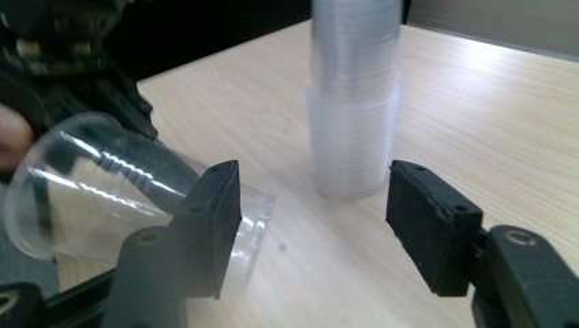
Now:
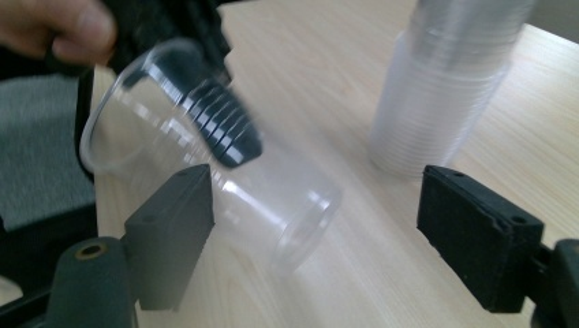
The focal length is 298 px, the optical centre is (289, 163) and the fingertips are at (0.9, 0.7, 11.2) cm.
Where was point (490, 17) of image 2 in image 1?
[368, 55]
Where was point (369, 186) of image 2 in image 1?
[318, 215]
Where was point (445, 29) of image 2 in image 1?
[338, 71]
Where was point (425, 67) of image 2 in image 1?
[334, 104]
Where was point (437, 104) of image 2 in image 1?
[354, 131]
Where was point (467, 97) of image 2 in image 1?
[378, 119]
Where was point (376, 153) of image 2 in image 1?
[320, 183]
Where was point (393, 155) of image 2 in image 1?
[335, 181]
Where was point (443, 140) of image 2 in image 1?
[373, 158]
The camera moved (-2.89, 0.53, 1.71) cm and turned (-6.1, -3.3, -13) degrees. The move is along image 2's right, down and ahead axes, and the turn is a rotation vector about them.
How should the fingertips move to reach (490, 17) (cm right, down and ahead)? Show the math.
In image 1: (368, 55)
Lens distortion: small
Corrected for the turn = (368, 55) rotated by (6.1, 3.3, 13) degrees = (418, 40)
Disparity in x = 418 - 490 = -72 px
Pixels from centre = 418 - 289 = 129 px
Depth = (focal length × move right - pixels from centre × move ahead) / disparity = (298 × (-2.89) - 129 × 1.71) / (-72) = (-861.22 - 220.59) / (-72) = -1081.81 / (-72) = 15.0 cm
Right of the camera ≈ 10.3 cm
Down from the camera ≈ -7.5 cm
Offset = (right, down, depth) - fingertips = (10.3, -7.5, 15.0) - (0.9, 0.7, 11.2) = (9.4, -8.2, 3.8) cm
Is that point where the fingertips would close? no
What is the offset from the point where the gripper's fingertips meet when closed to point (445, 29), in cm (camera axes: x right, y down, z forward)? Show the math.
In image 1: (338, 71)
Lens distortion: small
Corrected for the turn = (338, 71) rotated by (6.1, 3.3, 13) degrees = (382, 50)
Disparity in x = 382 - 445 = -63 px
Pixels from centre = 382 - 289 = 93 px
Depth = (focal length × move right - pixels from centre × move ahead) / disparity = (298 × (-2.89) - 93 × 1.71) / (-63) = (-861.22 - 159.03) / (-63) = -1020.25 / (-63) = 16.2 cm
Right of the camera ≈ 8.6 cm
Down from the camera ≈ -7.4 cm
Offset = (right, down, depth) - fingertips = (8.6, -7.4, 16.2) - (0.9, 0.7, 11.2) = (7.7, -8.1, 5.0) cm
Is that point where the fingertips would close? no
